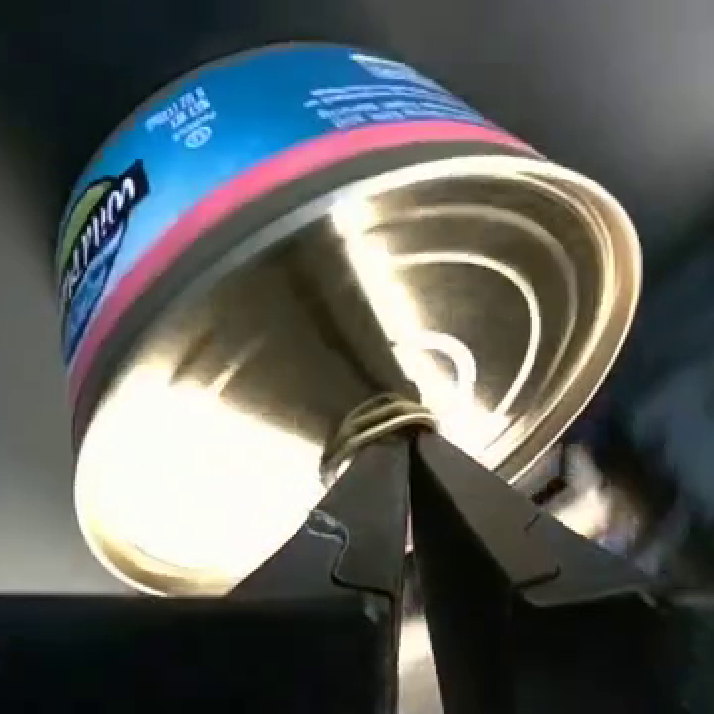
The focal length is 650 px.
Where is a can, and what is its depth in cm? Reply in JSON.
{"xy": [332, 248], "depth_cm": 8.4}
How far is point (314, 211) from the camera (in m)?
0.079
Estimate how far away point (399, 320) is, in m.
0.096
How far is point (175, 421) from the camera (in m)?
0.090
